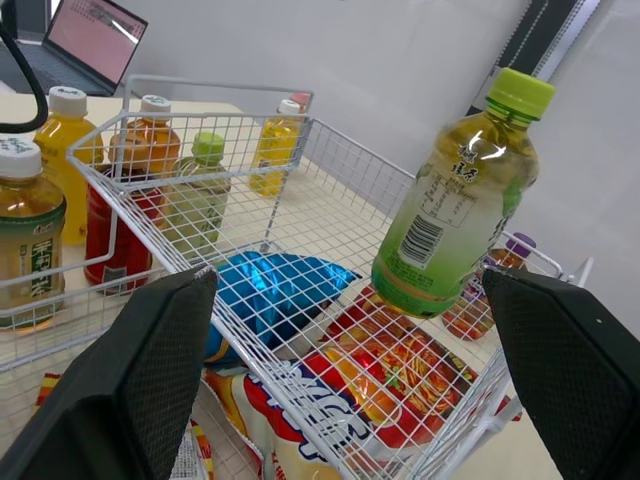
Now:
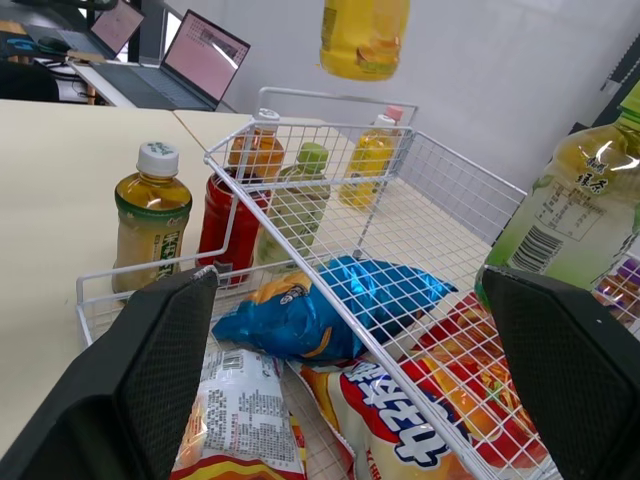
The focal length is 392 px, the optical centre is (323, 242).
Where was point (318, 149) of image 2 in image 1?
[216, 140]
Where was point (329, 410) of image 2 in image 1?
[236, 414]
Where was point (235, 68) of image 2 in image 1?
[133, 47]
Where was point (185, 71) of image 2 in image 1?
[73, 50]
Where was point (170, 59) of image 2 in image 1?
[54, 35]
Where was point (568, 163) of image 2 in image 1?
[444, 152]
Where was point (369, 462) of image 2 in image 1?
[275, 464]
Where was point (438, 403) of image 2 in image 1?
[339, 395]
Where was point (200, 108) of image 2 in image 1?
[95, 92]
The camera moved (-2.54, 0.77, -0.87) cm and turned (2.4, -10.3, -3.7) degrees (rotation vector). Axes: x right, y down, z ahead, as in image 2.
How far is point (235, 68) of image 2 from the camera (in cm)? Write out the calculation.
In image 1: (133, 47)
Lens distortion: small
With the camera's turn undone = (133, 47) rotated by (-2.4, 10.3, 3.7) degrees = (228, 70)
Parallax in x = 228 - 235 = -7 px, too small to triangulate
Depth by eye ≈ 112.8 cm
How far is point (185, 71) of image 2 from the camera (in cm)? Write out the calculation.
In image 1: (73, 50)
Lens distortion: small
With the camera's turn undone = (73, 50) rotated by (-2.4, 10.3, 3.7) degrees = (177, 73)
Parallax in x = 177 - 185 = -8 px, too small to triangulate
Depth by eye ≈ 121.5 cm
